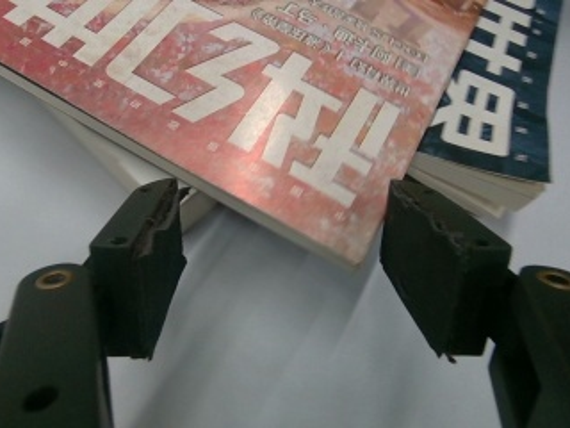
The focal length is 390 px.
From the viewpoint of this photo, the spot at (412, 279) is 88 mm away.
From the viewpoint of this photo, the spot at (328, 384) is 113 mm away.
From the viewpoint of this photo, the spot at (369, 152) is 109 mm away.
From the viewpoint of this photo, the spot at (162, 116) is 105 mm away.
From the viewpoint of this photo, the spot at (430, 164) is 128 mm away.
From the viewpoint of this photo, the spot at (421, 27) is 141 mm away.
